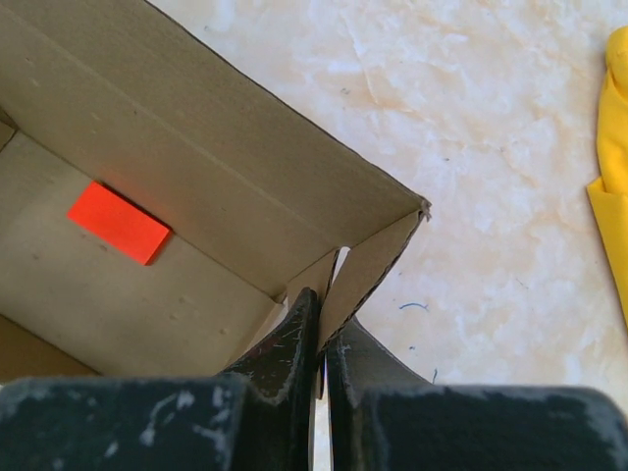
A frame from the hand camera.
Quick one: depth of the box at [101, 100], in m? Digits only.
0.151
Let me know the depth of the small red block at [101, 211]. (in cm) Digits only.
23.3
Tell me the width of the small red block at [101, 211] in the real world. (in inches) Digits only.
1.0
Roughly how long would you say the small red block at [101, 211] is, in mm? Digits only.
51
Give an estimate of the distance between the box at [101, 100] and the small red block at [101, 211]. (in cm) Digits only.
10.0
